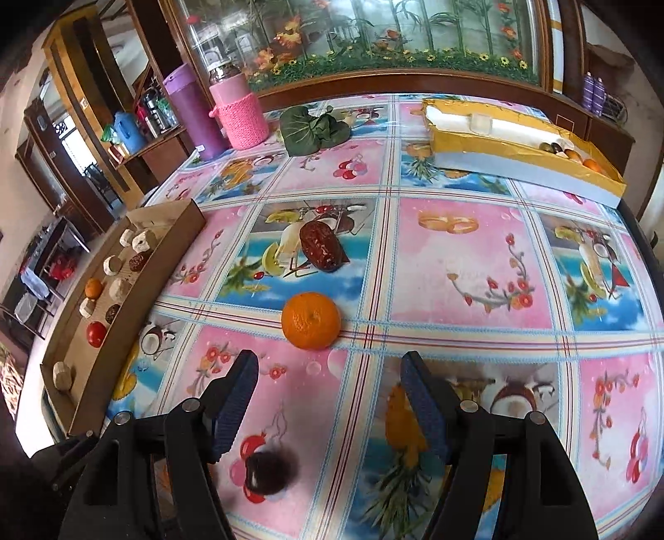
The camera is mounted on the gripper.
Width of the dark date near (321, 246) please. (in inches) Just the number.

1.1

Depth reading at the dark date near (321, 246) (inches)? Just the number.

7.3

